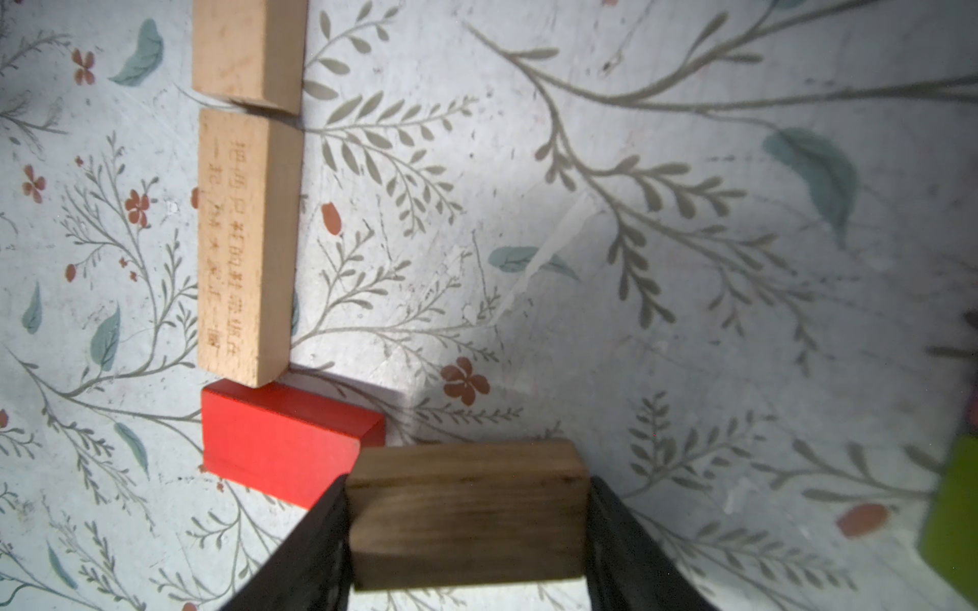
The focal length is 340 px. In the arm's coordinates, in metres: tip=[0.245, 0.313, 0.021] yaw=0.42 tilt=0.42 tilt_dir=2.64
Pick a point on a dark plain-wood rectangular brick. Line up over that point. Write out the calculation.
Dark plain-wood rectangular brick: at (468, 515)
Spot straight below the gripper: (476, 495)
Error right in the image ≈ 0.003 m
Error up in the image ≈ 0.007 m, ignoring height (the point only appears below the landing spot because of the viewpoint)
Image right, in the arm's axes = (cos(yaw), sin(yaw)) = (cos(0.42), sin(0.42)) = (0.913, 0.408)
Image up, in the arm's axes = (-sin(yaw), cos(yaw)) = (-0.408, 0.913)
Move = error right · image right + error up · image up = 0.003 · (0.913, 0.408) + 0.007 · (-0.408, 0.913) = (0.000, 0.008) m
Target = tip + move = (0.245, 0.313) + (0.000, 0.008) = (0.245, 0.321) m
Distance to move = √(0.000² + 0.008²) = 0.008 m
Lined up before moving (within 0.02 m)? 0.008 < 0.02, so yes
